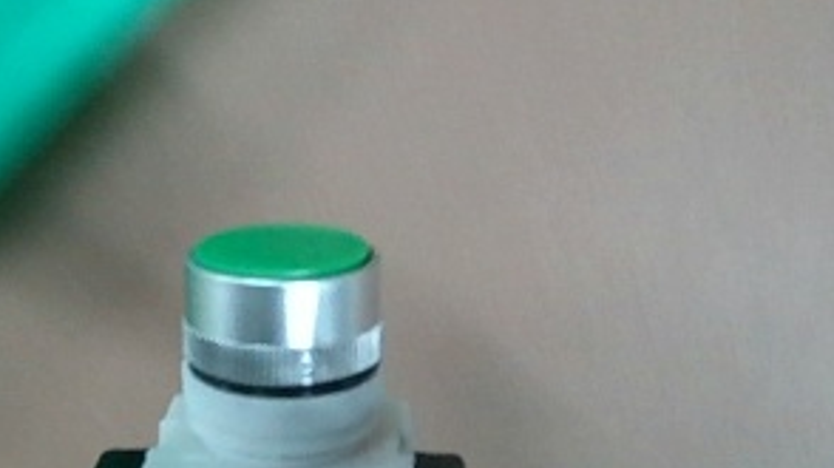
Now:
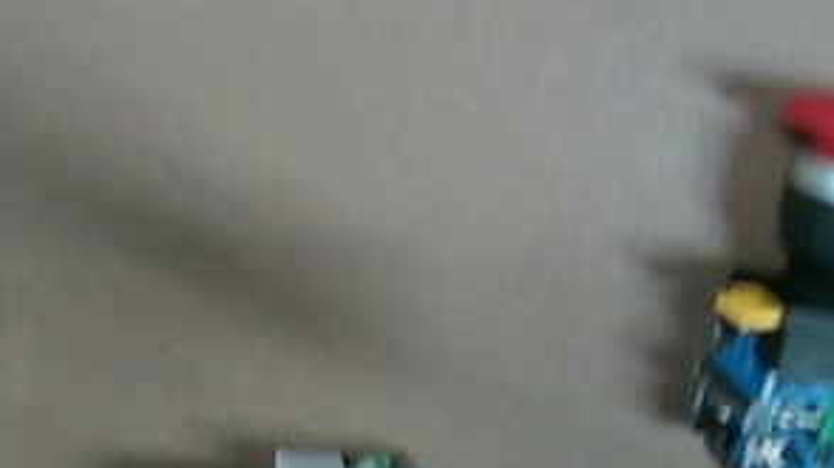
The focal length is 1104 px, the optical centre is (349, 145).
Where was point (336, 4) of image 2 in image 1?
out of view
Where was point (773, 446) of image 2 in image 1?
out of view
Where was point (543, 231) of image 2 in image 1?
out of view
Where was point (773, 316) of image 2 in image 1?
out of view
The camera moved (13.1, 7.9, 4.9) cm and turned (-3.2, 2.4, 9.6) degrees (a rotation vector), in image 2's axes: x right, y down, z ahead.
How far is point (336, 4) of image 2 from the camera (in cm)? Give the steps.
In image 1: out of view, so can't triangulate
Depth by eye ≈ 21.9 cm
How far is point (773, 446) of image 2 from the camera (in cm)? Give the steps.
In image 1: out of view, so can't triangulate
Depth by eye ≈ 21.0 cm
